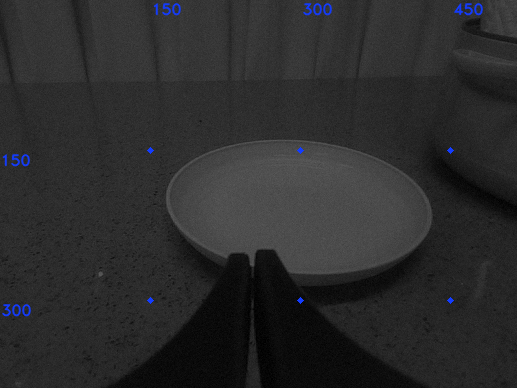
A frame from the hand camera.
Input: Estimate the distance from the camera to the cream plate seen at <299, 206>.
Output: ~32.5 cm
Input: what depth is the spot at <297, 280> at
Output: ~22.8 cm
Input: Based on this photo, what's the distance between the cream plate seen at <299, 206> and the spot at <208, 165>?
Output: ~9.3 cm
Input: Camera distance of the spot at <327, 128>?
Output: ~51.4 cm
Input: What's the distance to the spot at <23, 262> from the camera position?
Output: ~27.5 cm
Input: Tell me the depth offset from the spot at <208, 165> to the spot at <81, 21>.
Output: ~31.0 cm
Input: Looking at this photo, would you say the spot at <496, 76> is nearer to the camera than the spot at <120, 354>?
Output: no
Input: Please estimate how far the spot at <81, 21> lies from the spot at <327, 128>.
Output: ~45.6 cm
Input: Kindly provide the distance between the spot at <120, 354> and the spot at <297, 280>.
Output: ~10.2 cm
